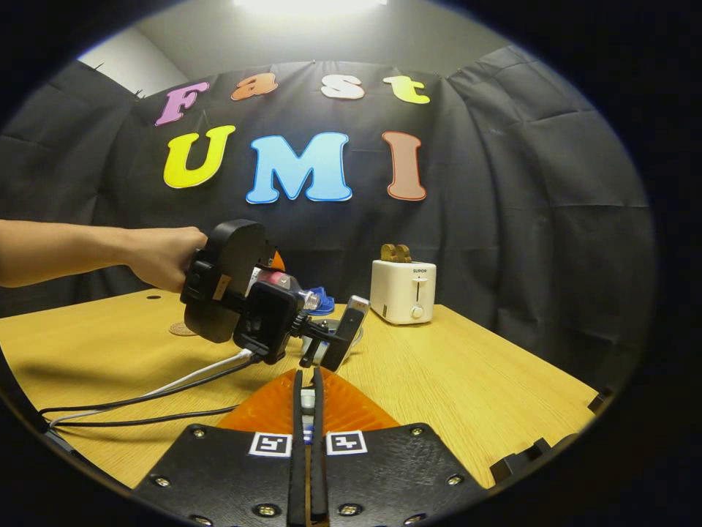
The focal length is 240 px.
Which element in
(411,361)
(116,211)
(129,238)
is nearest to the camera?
(129,238)

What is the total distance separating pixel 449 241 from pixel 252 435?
85.0 centimetres

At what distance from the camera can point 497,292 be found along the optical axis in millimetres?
699

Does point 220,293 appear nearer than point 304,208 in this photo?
Yes

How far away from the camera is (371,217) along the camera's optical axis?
2.497ft

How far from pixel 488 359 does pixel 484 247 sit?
1.744ft

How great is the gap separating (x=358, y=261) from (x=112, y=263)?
0.679m

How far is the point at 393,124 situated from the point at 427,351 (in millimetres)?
879

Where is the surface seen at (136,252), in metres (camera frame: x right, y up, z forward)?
(-0.195, 0.013, 0.148)

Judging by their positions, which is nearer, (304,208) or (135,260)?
(135,260)

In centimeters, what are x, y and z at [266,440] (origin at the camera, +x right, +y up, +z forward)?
(-2.5, -7.2, 5.6)

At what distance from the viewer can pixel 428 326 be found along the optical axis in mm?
547

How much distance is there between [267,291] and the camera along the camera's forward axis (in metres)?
0.187

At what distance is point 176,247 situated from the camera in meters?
0.177

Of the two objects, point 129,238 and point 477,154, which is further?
point 477,154

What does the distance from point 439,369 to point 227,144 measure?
99.5 centimetres

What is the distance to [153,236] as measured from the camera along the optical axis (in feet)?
0.537

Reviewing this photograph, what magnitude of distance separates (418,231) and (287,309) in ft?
2.257

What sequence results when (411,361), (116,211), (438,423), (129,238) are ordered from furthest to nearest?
1. (116,211)
2. (411,361)
3. (438,423)
4. (129,238)

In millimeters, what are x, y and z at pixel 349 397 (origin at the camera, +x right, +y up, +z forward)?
(3, -76, 101)

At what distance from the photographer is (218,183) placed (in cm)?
68.9

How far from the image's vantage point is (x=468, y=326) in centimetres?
52.8

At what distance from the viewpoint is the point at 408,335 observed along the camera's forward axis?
48.0 centimetres
